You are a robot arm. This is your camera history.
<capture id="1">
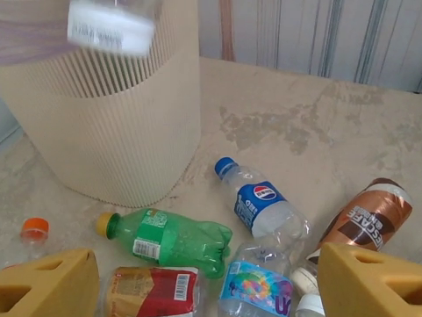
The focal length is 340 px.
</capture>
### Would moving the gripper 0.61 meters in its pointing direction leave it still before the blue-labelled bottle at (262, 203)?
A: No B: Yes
A

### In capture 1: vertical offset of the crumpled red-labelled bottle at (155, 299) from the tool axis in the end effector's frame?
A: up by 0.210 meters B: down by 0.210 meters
B

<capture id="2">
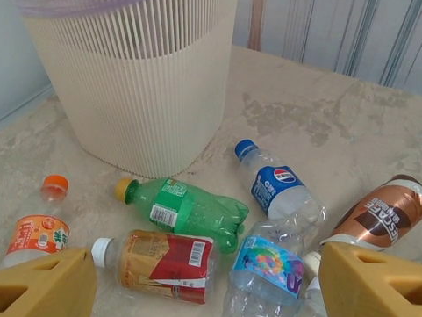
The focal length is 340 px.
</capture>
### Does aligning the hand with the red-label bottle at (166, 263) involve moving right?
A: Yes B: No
B

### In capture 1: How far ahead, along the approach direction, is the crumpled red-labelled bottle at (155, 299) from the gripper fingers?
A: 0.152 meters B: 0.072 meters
A

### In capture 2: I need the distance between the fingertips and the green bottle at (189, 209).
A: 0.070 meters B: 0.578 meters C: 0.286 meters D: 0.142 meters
C

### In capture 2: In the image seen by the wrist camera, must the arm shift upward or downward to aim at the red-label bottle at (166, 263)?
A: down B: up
A

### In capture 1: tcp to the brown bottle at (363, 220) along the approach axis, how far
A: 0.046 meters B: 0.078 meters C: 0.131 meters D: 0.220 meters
D

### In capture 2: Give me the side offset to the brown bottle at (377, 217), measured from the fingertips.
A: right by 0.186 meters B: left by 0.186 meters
A

